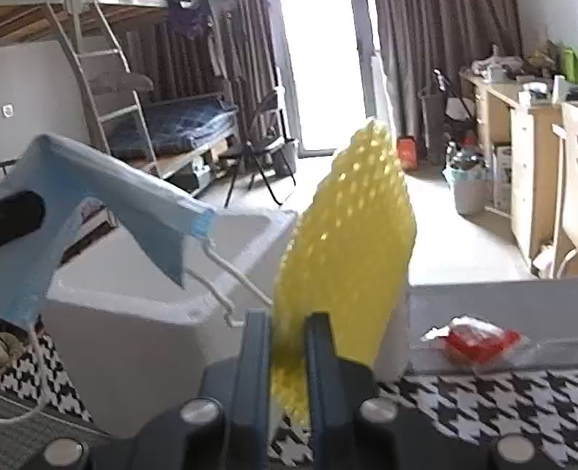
Depth reading at point (159, 135) in metres? Roughly is fine. Digits only. -> 3.1
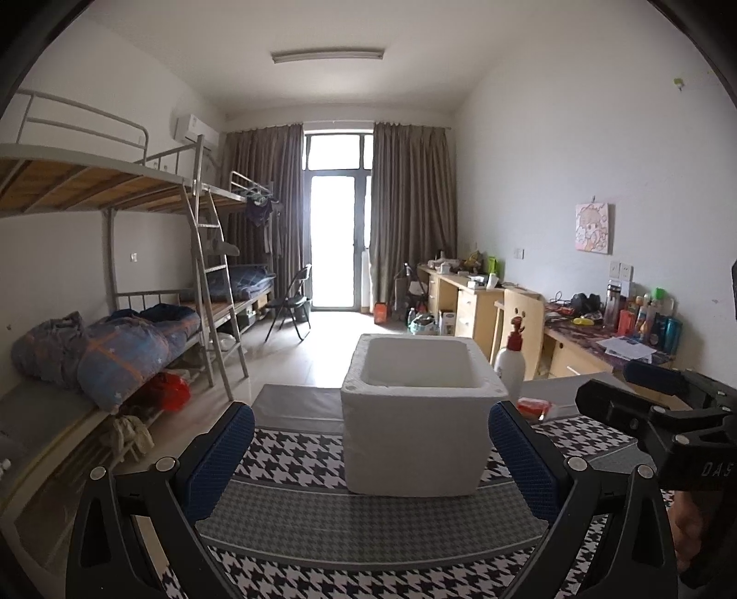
Depth reading at point (162, 138) in metres? Roughly is fine. Digits only. -> 1.9
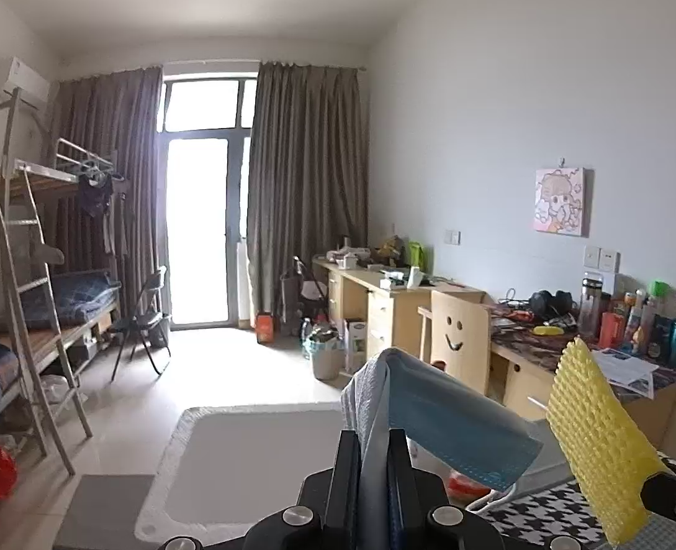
Depth reading at point (308, 364) in metres? Roughly is fine. Digits only. -> 2.8
